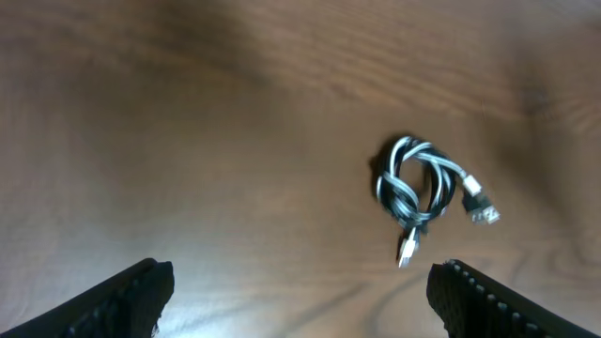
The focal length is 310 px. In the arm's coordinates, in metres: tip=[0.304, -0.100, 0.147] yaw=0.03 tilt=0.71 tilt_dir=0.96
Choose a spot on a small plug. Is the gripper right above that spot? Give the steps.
Small plug: pixel (409, 245)
Where the gripper would land: (207, 229)
Error right in the image ~ 0.206 m
Error up in the image ~ -0.024 m
Image right, in the arm's axes = (cos(yaw), sin(yaw)) = (cos(0.03), sin(0.03)) = (1.000, 0.030)
Image up, in the arm's axes = (-sin(yaw), cos(yaw)) = (-0.030, 1.000)
Move = error right * image right + error up * image up = 0.206 * (1.000, 0.030) + (-0.024) * (-0.030, 1.000) = (0.207, -0.018) m
Target = tip + move = (0.304, -0.100) + (0.207, -0.018) = (0.511, -0.118) m
Distance to move = sqrt(0.207**2 + (-0.018)**2) = 0.208 m
Lined up (within 0.02 m)? 0.208 >= 0.02, so no
